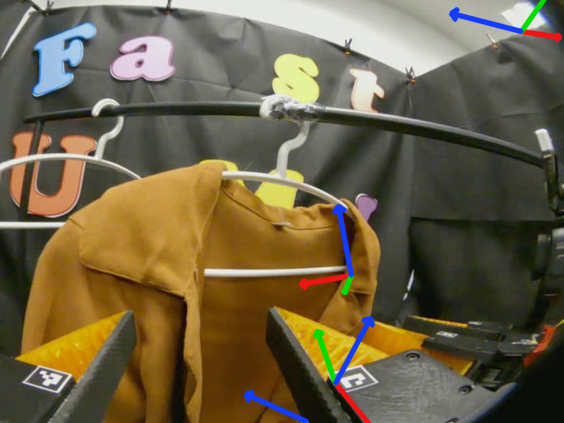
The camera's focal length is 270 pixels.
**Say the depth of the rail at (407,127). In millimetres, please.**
207 mm

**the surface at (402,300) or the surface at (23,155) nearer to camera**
The surface at (23,155)

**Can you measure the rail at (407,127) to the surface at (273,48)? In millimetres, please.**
763 mm

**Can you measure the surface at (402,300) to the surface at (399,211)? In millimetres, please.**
375 mm

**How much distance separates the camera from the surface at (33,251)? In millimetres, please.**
466 mm

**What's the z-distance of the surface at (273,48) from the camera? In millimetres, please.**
742 mm

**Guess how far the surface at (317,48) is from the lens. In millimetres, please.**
806 mm

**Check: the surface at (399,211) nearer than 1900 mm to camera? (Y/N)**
Y

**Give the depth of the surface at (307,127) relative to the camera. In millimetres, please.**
222 mm

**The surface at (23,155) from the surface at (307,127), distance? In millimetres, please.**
727 mm

